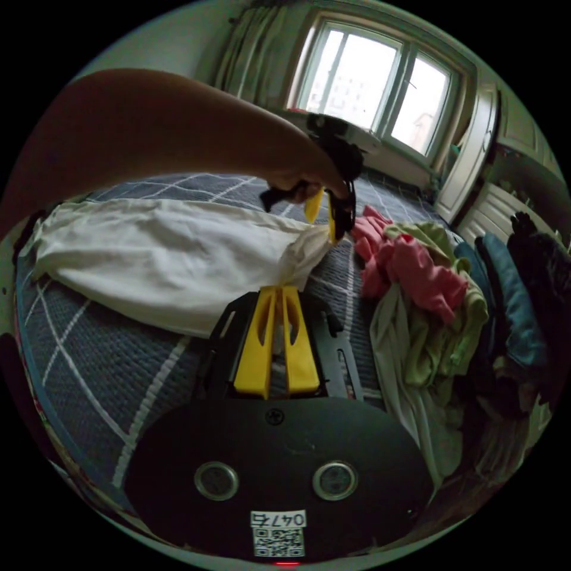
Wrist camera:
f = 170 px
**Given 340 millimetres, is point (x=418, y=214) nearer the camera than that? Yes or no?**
No.

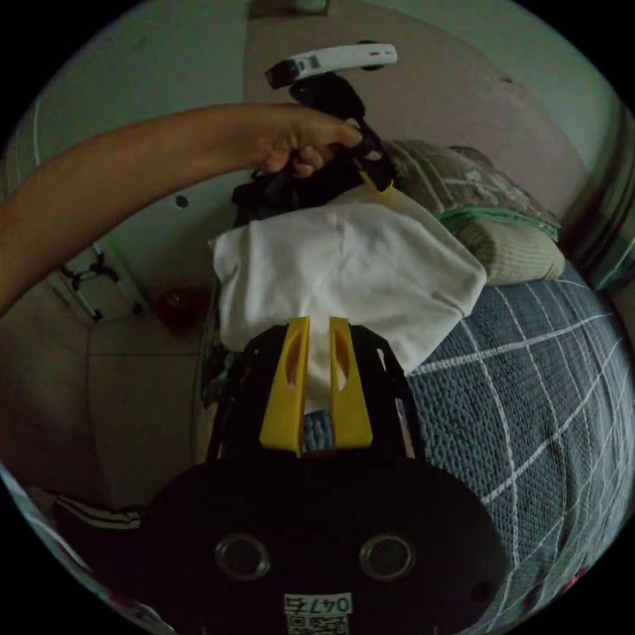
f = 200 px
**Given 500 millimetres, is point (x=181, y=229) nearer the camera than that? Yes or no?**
No.

